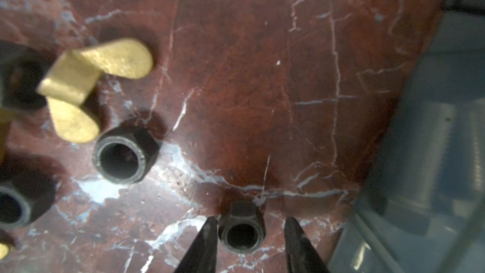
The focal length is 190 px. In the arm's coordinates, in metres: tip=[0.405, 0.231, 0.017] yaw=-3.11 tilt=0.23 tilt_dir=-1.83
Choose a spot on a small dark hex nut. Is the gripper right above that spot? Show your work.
Small dark hex nut: at (242, 232)
Where the gripper would land: (251, 224)
Error right in the picture ≈ -0.005 m
Error up in the picture ≈ -0.003 m
Picture right, in the arm's axes = (cos(yaw), sin(yaw)) = (cos(-3.11), sin(-3.11)) = (-1.000, -0.032)
Picture up, in the arm's axes = (-sin(yaw), cos(yaw)) = (0.032, -1.000)
Move = error right · picture right + error up · picture up = -0.005 · (-1.000, -0.032) + (-0.003) · (0.032, -1.000) = (0.005, 0.003) m
New position = tip + move = (0.405, 0.231) + (0.005, 0.003) = (0.410, 0.234) m
Distance to move = √(0.005² + 0.003²) = 0.006 m
Lined up (within 0.02 m)? 0.006 < 0.02, so yes
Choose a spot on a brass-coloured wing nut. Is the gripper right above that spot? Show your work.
Brass-coloured wing nut: at (94, 75)
Where the gripper would land: (251, 224)
Error right in the picture ≈ -0.057 m
Error up in the picture ≈ 0.069 m
Picture right, in the arm's axes = (cos(yaw), sin(yaw)) = (cos(-3.11), sin(-3.11)) = (-1.000, -0.032)
Picture up, in the arm's axes = (-sin(yaw), cos(yaw)) = (0.032, -1.000)
Move = error right · picture right + error up · picture up = -0.057 · (-1.000, -0.032) + 0.069 · (0.032, -1.000) = (0.059, -0.067) m
New position = tip + move = (0.405, 0.231) + (0.059, -0.067) = (0.464, 0.164) m
Distance to move = √(0.059² + (-0.067)²) = 0.089 m
Lined up (within 0.02 m)? 0.089 ≥ 0.02, so no
